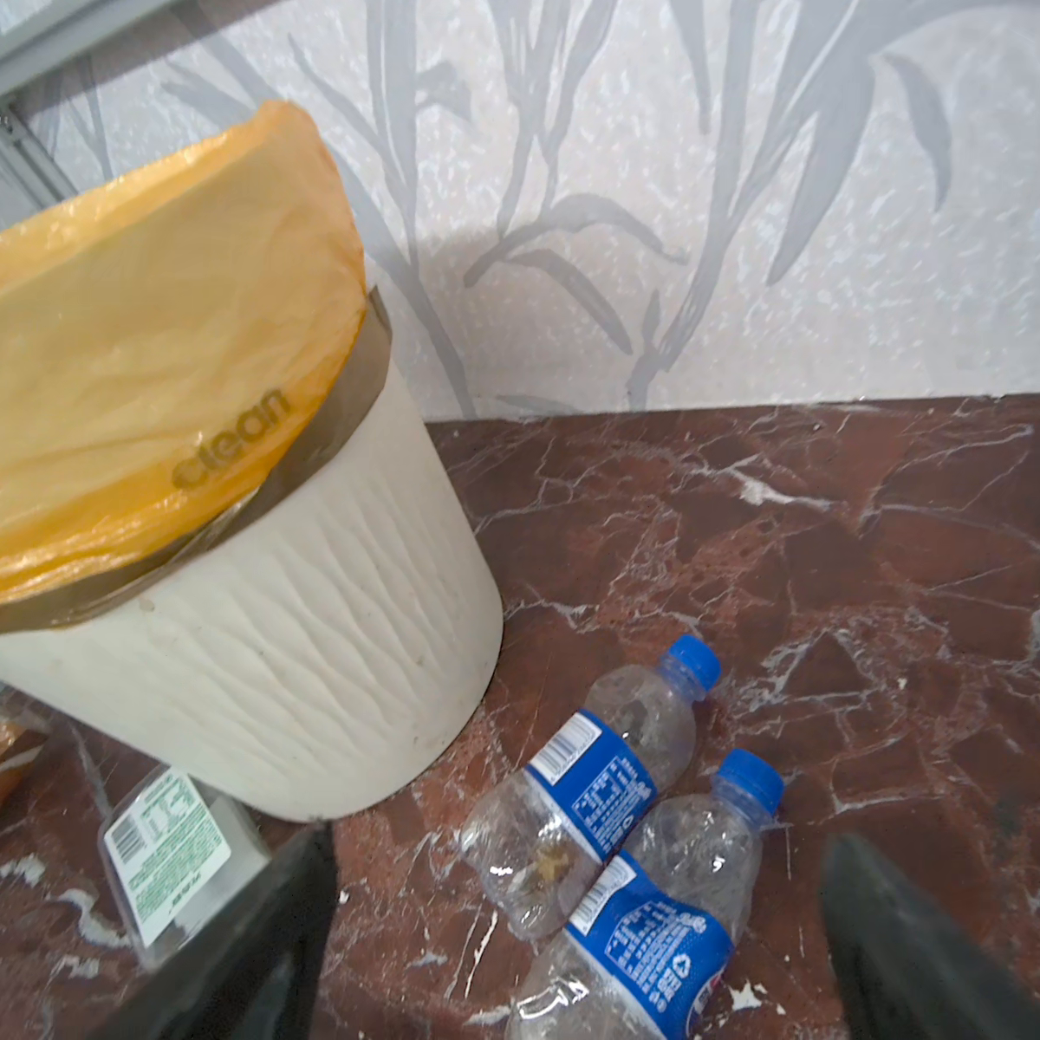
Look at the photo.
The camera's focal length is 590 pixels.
Between the white label near [166, 847] and the bottle near [553, 821], how far is it?
(A) 2.3 inches (B) 9.5 inches (C) 1.1 inches (D) 4.6 inches
B
Which is nearer to the camera, would you say: the bottle near [553, 821] or the white label near [166, 847]?
(A) the bottle (B) the white label
A
Looking at the picture, what's the actual width of the bottle near [553, 821]?
(A) 2.2 inches (B) 1.4 inches (C) 3.4 inches (D) 0.9 inches
A
